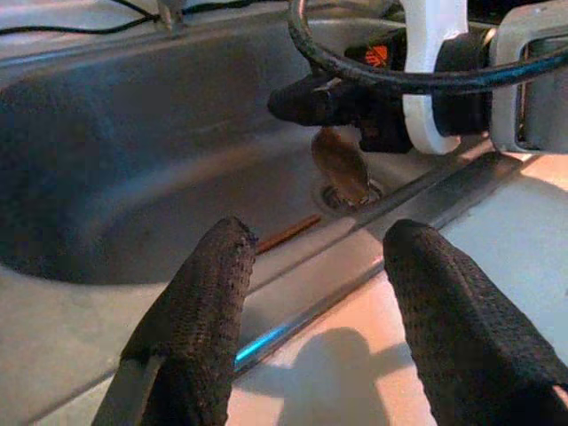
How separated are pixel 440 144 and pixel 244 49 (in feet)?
1.178

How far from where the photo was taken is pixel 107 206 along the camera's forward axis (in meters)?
0.416

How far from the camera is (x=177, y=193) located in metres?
0.462

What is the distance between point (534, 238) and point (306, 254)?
0.091 metres

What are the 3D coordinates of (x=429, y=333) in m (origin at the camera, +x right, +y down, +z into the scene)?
(0.029, 0.025, 0.073)

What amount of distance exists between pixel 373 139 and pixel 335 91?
32mm

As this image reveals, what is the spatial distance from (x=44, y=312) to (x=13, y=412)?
32 millimetres

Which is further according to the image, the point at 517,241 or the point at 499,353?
the point at 517,241

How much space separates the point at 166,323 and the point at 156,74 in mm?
410

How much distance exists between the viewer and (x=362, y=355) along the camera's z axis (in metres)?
0.107

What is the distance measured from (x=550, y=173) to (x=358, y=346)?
13.4 cm

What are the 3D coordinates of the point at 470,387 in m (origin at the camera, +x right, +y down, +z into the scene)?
(0.031, 0.030, 0.061)

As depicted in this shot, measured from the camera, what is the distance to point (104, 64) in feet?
1.221

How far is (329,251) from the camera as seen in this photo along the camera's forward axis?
0.452 ft

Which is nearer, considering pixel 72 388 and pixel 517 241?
pixel 72 388

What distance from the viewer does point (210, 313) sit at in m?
0.067

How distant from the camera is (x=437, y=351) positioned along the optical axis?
0.071 meters

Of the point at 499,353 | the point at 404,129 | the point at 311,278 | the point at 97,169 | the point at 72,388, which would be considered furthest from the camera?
the point at 97,169

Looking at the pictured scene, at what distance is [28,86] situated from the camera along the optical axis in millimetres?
329

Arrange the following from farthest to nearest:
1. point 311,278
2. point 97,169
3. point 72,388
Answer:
point 97,169 → point 311,278 → point 72,388

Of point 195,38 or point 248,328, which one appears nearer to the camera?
point 248,328

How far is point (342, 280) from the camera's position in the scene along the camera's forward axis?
12.8 cm

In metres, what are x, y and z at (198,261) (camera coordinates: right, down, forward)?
(-0.020, 0.011, 0.081)
